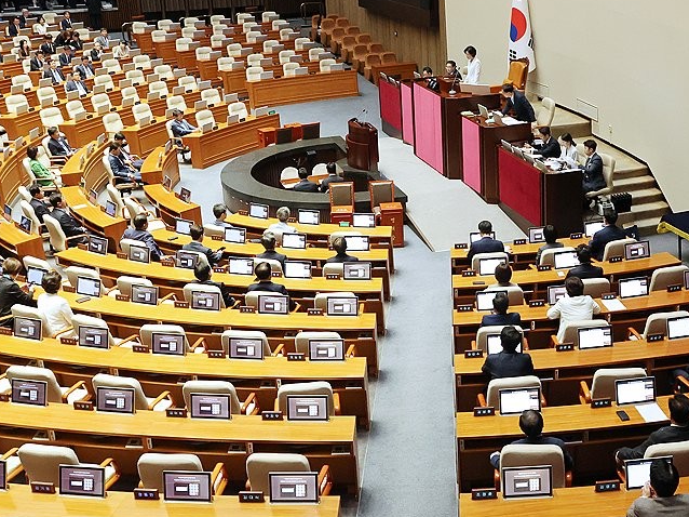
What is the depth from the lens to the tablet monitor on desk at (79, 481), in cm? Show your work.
Opposite edges: (58, 479), (105, 482)
Physical size across the line of sight: about 27.6 cm
Size in pixels = sqrt((105 - 58)^2 + (482 - 479)^2) = 47 px
Focal length: about 930 px
Distance = focal length * physical size / size in pixels = 930 * 27.6 / 47 = 546.1 cm
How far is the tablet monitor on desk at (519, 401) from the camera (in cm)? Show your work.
Opposite edges: (498, 402), (541, 399)
Physical size across the line of sight: about 29.1 cm
Size in pixels = sqrt((541 - 498)^2 + (402 - 399)^2) = 43 px
Distance = focal length * physical size / size in pixels = 930 * 29.1 / 43 = 629.4 cm
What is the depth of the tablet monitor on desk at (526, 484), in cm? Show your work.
Opposite edges: (501, 483), (551, 481)
Physical size across the line of sight: about 28.4 cm
Size in pixels = sqrt((551 - 501)^2 + (483 - 481)^2) = 50 px
Distance = focal length * physical size / size in pixels = 930 * 28.4 / 50 = 528.2 cm
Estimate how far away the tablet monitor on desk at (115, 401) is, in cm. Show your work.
Opposite edges: (95, 397), (134, 400)
Physical size across the line of sight: about 27.4 cm
Size in pixels = sqrt((134 - 95)^2 + (400 - 397)^2) = 39 px
Distance = focal length * physical size / size in pixels = 930 * 27.4 / 39 = 653.4 cm
